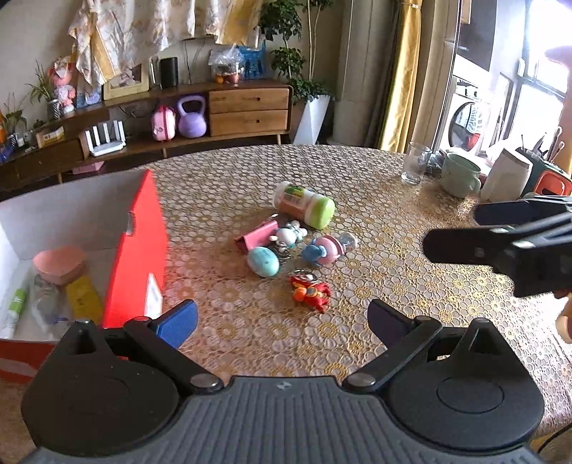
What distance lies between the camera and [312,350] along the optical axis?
0.230 metres

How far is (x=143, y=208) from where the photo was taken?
0.229m

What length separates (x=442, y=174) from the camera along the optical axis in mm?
498

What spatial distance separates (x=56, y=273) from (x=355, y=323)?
0.347m

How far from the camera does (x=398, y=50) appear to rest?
3.999 ft

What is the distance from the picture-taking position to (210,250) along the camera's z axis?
0.323 metres

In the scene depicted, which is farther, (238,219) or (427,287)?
(238,219)

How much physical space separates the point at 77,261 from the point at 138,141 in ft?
5.134

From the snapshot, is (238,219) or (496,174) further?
(496,174)

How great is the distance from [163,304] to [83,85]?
182.7 cm

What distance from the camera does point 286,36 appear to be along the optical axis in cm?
138.9

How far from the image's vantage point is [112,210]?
0.275 meters

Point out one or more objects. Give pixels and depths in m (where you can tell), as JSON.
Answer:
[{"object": "clear glass", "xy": [415, 162]}, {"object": "pale green mug", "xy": [459, 175], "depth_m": 0.448}, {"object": "teal egg", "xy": [264, 261], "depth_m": 0.286}, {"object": "white container", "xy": [506, 180], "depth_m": 0.425}, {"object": "red box", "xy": [138, 250], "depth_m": 0.199}, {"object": "pink card", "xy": [257, 236], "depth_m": 0.317}]

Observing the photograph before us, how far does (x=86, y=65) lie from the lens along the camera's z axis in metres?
1.048

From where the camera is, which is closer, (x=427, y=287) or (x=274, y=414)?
(x=274, y=414)

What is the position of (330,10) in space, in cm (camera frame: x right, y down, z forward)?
(32.1, -153.5, 130.3)

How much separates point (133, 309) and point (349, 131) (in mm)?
1874

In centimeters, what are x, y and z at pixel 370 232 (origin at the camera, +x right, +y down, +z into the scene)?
(12.5, -0.7, 37.0)
